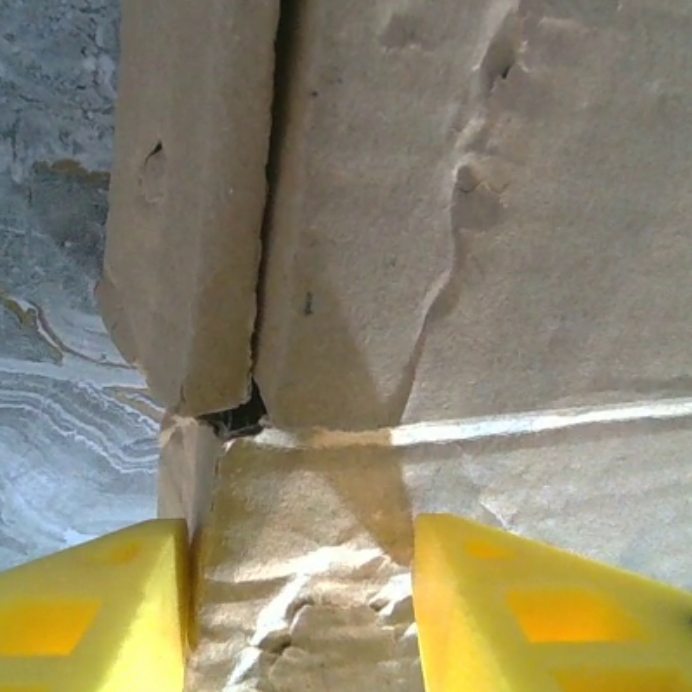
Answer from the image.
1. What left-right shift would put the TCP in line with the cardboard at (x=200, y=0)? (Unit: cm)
1.1cm to the left
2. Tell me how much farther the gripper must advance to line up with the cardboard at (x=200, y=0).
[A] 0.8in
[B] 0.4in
B
